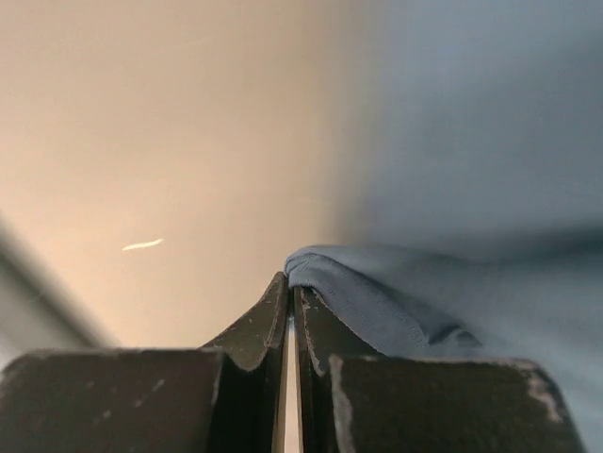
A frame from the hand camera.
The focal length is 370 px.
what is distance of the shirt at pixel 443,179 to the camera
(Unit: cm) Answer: 14.2 centimeters
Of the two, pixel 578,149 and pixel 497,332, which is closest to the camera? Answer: pixel 578,149
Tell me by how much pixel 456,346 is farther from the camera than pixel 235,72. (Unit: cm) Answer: 3.2 centimeters
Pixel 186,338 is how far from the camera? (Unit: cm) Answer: 27.0 centimeters
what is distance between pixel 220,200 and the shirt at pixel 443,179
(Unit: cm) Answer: 10.3 centimeters
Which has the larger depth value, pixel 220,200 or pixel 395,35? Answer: pixel 220,200
